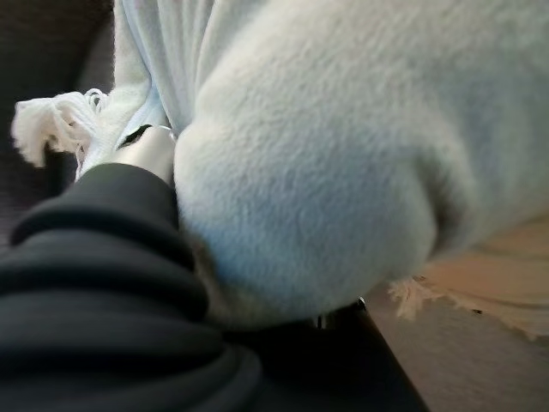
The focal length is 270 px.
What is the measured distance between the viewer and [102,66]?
1.662 ft

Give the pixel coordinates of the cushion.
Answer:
(318, 172)

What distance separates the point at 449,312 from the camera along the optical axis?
1.475 feet

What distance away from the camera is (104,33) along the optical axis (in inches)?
20.99
